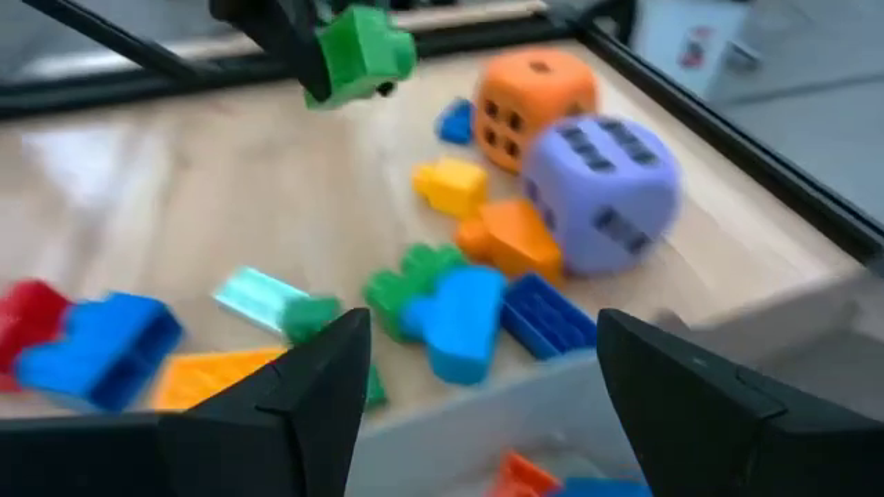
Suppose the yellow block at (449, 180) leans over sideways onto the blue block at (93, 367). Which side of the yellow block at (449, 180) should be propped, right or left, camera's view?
left
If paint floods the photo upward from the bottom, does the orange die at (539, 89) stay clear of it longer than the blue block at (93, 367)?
yes
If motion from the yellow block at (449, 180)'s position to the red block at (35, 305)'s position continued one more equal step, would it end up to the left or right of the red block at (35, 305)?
left
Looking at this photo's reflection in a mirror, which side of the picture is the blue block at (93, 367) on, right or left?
right
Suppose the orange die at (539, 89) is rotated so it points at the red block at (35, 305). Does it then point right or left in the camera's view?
left
